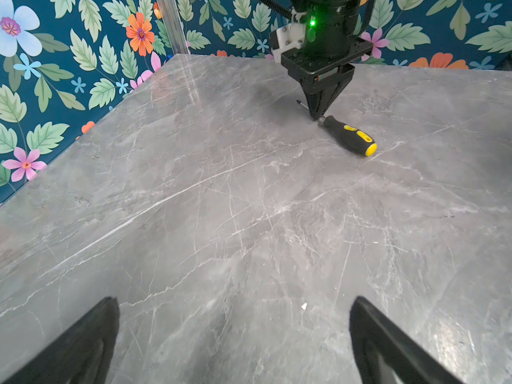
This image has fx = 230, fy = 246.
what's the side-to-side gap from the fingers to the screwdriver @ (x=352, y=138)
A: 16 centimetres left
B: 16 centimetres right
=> B
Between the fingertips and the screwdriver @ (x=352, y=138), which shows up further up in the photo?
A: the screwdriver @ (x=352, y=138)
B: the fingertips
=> A
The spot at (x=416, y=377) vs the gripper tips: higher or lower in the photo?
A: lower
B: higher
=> A
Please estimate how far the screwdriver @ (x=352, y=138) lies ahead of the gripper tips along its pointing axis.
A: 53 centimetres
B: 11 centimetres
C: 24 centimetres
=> C
